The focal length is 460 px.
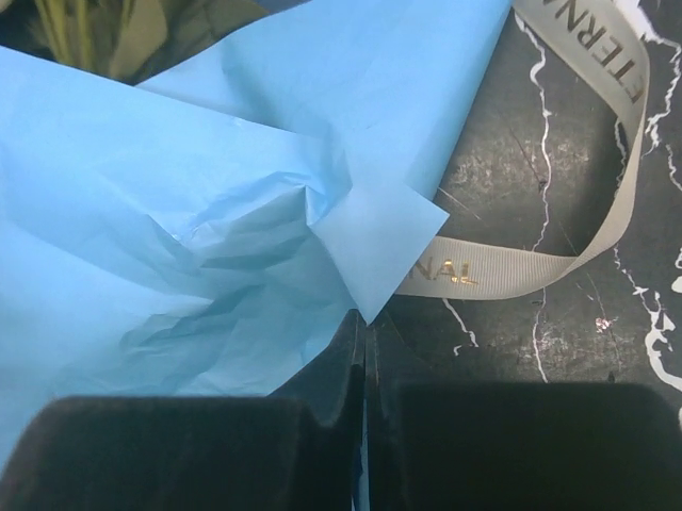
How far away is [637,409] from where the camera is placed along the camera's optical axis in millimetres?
31

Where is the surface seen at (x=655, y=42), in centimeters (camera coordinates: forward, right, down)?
(16.1, 11.6, -7.9)

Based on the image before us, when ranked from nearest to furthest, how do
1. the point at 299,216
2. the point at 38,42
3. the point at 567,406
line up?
the point at 567,406
the point at 299,216
the point at 38,42

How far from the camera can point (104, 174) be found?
0.503 ft

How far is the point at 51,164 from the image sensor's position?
0.513ft

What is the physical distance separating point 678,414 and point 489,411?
0.607ft

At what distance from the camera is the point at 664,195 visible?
0.163 m

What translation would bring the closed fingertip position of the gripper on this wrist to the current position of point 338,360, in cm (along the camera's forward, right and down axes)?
(-5.1, -0.3, 0.3)

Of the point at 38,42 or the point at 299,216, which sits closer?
the point at 299,216

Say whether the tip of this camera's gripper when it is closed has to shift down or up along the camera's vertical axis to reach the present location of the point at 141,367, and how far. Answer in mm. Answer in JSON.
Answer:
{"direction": "down", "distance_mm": 20}

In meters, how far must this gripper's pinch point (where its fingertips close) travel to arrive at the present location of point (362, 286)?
0.026

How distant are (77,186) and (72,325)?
46 millimetres

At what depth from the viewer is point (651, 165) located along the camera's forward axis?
0.164m

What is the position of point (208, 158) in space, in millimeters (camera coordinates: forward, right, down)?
(148, -41, -31)

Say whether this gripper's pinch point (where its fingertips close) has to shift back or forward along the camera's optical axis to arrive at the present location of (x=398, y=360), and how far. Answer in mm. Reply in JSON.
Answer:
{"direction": "back", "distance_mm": 53}

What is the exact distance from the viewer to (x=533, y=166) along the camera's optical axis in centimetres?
17.3

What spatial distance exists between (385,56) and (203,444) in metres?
0.135

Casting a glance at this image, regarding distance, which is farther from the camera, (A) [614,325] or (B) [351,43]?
(A) [614,325]

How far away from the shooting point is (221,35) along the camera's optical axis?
0.593 ft

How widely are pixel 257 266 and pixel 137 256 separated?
0.039 m

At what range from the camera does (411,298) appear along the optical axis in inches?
7.34

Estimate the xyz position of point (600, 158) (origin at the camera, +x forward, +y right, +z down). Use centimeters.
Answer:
(16.7, 9.8, -3.7)

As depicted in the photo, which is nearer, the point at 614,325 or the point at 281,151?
the point at 281,151

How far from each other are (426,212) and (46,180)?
0.124m

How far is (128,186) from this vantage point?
151mm

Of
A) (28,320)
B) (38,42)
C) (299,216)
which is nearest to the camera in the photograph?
(299,216)
